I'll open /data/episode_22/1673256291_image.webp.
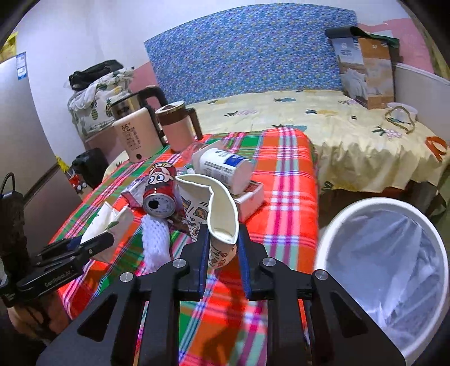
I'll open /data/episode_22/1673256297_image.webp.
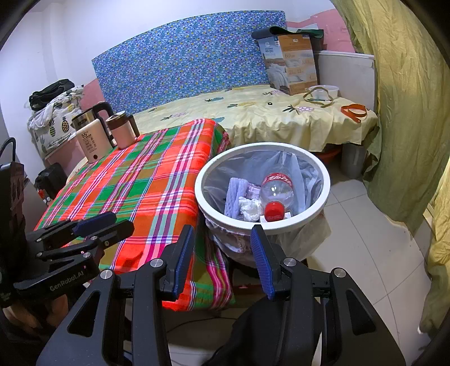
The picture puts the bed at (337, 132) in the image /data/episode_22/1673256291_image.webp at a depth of 0.52 metres.
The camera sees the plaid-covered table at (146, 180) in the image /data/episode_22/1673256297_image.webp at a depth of 0.37 metres.
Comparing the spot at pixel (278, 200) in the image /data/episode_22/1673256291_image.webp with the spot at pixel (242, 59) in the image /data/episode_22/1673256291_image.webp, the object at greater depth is the spot at pixel (242, 59) in the image /data/episode_22/1673256291_image.webp.
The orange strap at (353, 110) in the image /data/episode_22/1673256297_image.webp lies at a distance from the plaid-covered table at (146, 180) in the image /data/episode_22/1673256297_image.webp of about 0.99 metres.
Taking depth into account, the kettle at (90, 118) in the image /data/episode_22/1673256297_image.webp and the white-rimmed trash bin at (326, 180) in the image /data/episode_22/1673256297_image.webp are 0.80 metres apart.
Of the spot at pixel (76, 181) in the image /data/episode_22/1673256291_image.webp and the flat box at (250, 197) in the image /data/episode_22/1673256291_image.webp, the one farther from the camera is the spot at pixel (76, 181) in the image /data/episode_22/1673256291_image.webp.
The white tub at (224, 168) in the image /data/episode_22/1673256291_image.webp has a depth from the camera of 0.21 metres.
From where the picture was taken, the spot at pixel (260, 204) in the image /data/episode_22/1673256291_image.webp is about 0.24 metres away.
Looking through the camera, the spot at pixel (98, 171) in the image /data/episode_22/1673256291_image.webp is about 1.04 metres away.
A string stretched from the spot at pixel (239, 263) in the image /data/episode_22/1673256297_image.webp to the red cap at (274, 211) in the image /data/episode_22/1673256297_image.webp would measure 0.11 metres.
